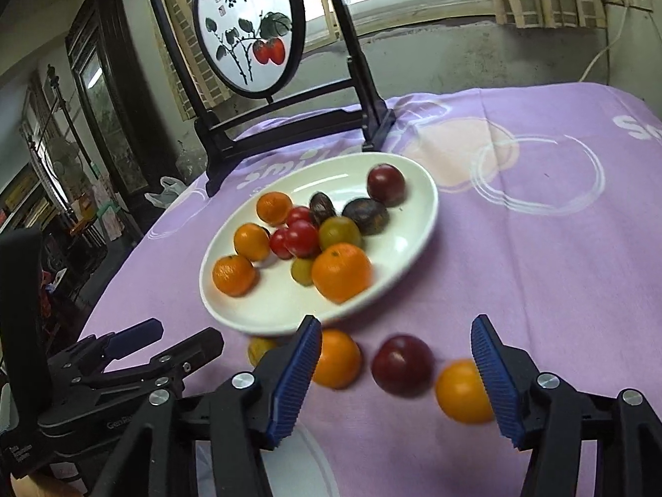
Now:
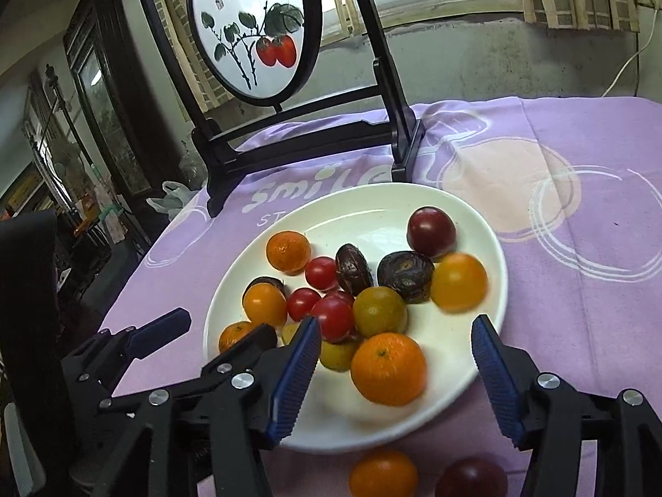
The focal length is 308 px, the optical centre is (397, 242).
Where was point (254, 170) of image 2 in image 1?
[248, 155]
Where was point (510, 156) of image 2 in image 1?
[461, 131]
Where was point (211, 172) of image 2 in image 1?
[210, 158]
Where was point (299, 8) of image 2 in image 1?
[288, 16]
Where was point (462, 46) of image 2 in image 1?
[440, 48]
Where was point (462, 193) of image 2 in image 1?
[418, 160]
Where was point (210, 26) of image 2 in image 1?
[213, 30]
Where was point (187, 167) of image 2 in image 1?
[183, 166]
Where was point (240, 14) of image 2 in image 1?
[240, 20]
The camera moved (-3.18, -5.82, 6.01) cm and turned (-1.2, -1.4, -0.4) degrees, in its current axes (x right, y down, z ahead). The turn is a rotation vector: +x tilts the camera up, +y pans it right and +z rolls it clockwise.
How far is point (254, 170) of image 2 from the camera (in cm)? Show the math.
Same point in image 1: (248, 155)
Lens distortion: too large to triangulate
Estimated depth ~ 46.9 cm
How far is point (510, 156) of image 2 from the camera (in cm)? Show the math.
Same point in image 1: (461, 131)
Lens distortion: too large to triangulate
Estimated depth ~ 32.0 cm
